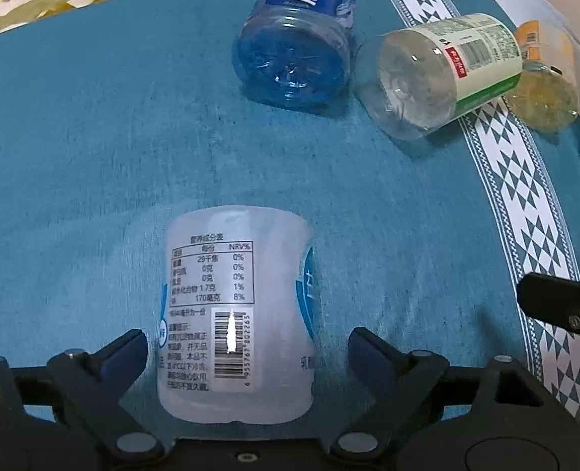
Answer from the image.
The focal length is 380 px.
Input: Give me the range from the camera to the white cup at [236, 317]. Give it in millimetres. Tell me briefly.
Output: Looking through the camera, the white cup at [236, 317] is about 124 mm away.
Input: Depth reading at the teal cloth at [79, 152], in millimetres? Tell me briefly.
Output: Relative to the camera, the teal cloth at [79, 152] sits at a depth of 201 mm.
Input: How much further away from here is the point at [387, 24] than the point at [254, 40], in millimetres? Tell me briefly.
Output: The depth of the point at [387, 24] exceeds that of the point at [254, 40] by 81 mm.
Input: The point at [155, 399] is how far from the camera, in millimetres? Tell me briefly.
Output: The range from the camera to the point at [155, 399] is 160 mm.
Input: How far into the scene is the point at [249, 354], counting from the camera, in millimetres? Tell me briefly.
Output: The distance between the lens and the point at [249, 354] is 121 mm.
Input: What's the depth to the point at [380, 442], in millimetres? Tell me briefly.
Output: From the viewpoint of this photo, the point at [380, 442] is 61 mm away.
